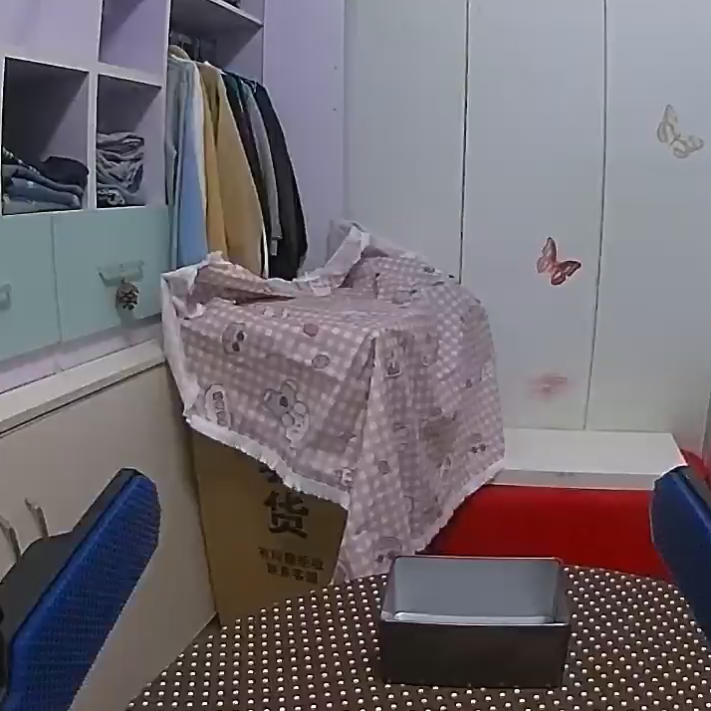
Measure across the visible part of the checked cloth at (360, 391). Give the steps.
Real span ≈ 76.8 cm
Endpoints: (242, 266), (464, 501)
Apparent span = √((464 − 242)² + (501 − 266)²) = 323 px
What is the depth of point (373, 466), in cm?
105.4
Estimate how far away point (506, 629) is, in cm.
40.0
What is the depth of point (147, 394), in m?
1.12
